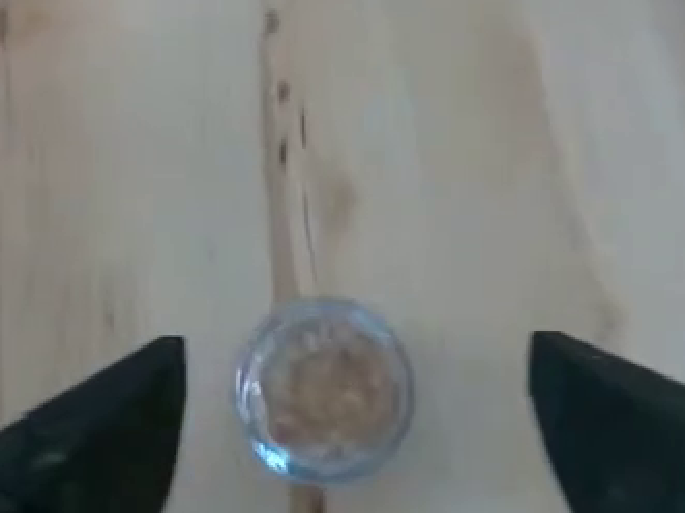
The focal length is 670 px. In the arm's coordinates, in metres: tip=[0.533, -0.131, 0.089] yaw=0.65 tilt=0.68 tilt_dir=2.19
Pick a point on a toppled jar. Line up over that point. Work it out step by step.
Toppled jar: pixel (323, 383)
Spot straight below the gripper: (320, 410)
Error right in the picture ≈ 0.001 m
Error up in the picture ≈ 0.008 m
Picture right, in the arm's axes = (cos(yaw), sin(yaw)) = (cos(0.65), sin(0.65)) = (0.796, 0.605)
Picture up, in the arm's axes = (-sin(yaw), cos(yaw)) = (-0.605, 0.796)
Move = error right × picture right + error up × picture up = 0.001 × (0.796, 0.605) + 0.008 × (-0.605, 0.796) = (-0.004, 0.007) m
Target = tip + move = (0.533, -0.131) + (-0.004, 0.007) = (0.529, -0.124) m
Distance to move = √((-0.004)² + 0.007²) = 0.008 m
Already lined up (within 0.02 m)? 0.008 < 0.02, so yes
